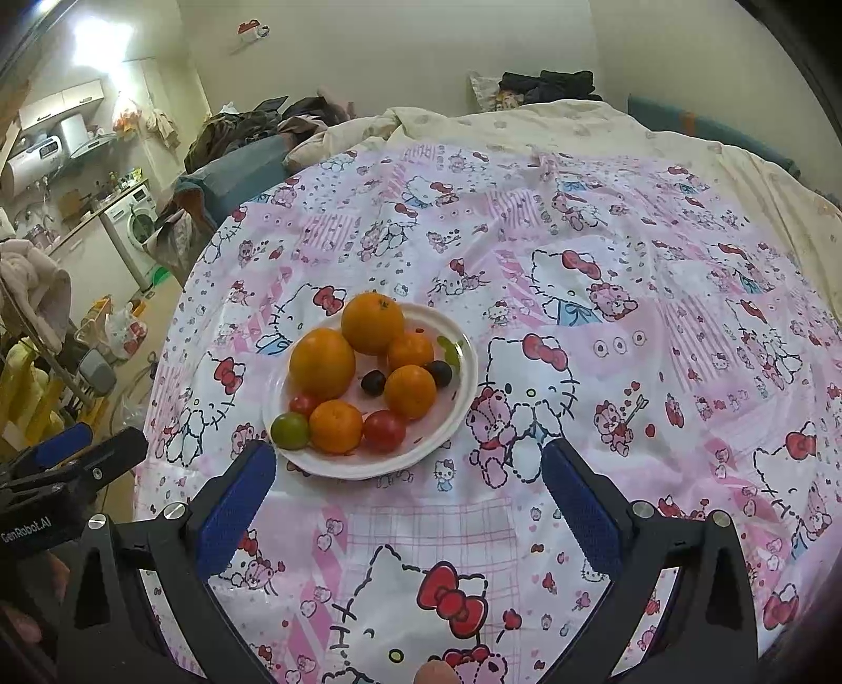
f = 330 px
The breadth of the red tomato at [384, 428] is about 3 centimeters.
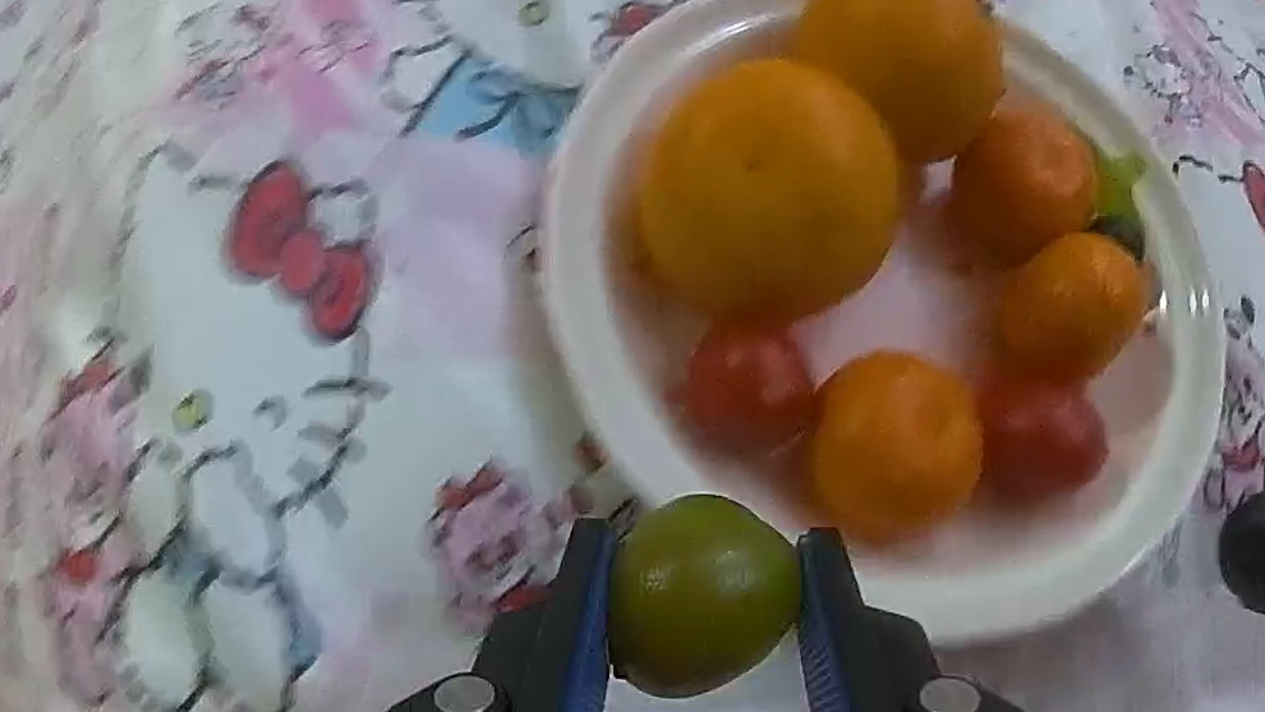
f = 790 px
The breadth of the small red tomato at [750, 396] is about 3 centimeters.
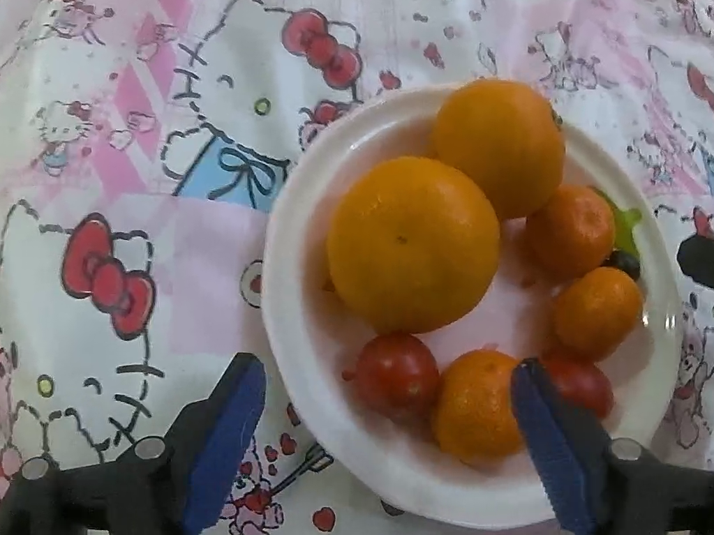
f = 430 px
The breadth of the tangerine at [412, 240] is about 6 centimeters.
